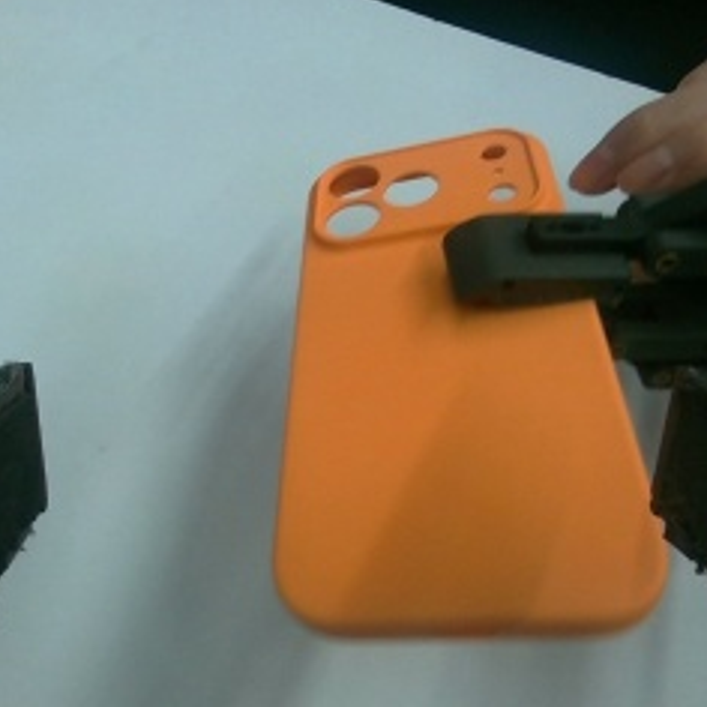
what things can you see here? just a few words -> orange phone case, black grippers, fingers, white surface
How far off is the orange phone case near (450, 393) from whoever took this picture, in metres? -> Approximately 0.140 m
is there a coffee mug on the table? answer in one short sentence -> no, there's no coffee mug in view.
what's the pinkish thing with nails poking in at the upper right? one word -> fingers
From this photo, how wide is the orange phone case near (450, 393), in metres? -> Approximately 0.070 m
